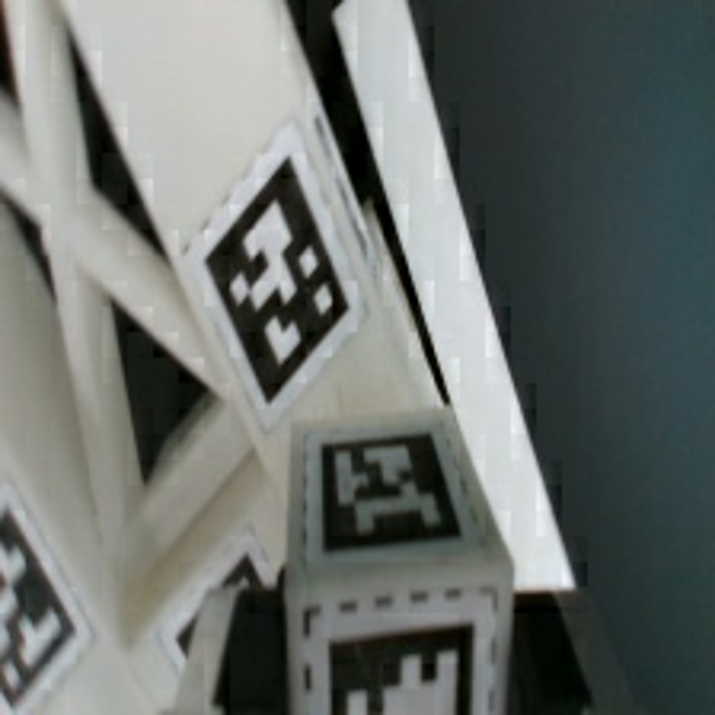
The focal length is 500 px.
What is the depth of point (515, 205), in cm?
19.4
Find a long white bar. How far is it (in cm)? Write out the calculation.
Position in the image: (378, 39)
Edges: (423, 303), (484, 285)
Span in pixels = √((484 - 423)² + (303 - 285)²) = 64 px
True span ≈ 2.1 cm
Depth = focal length × true span / span in pixels = 500 × 2.1 / 64 = 16.4 cm
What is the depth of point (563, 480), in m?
0.216
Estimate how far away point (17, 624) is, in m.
0.143
